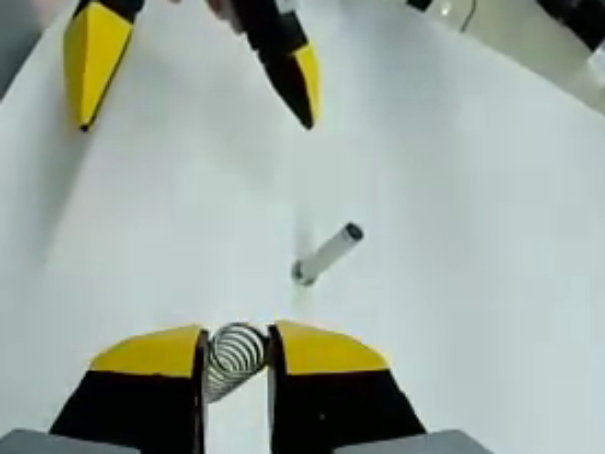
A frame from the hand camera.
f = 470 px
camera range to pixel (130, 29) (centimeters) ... 16.4
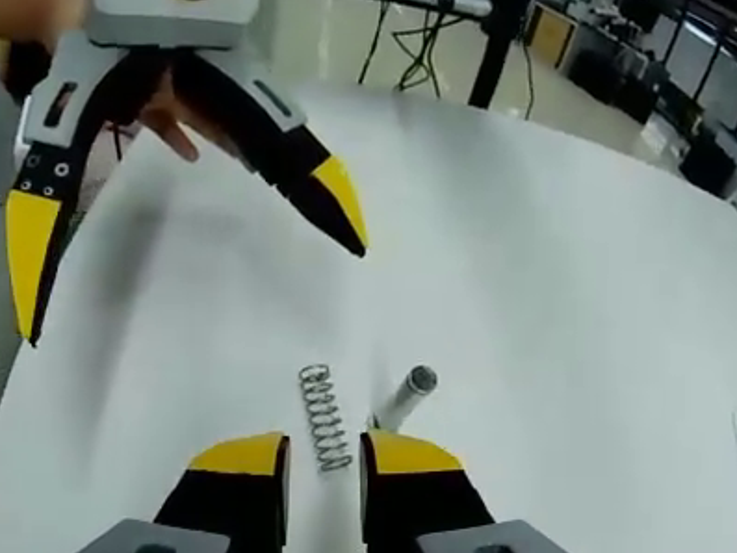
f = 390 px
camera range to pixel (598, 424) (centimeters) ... 21.3
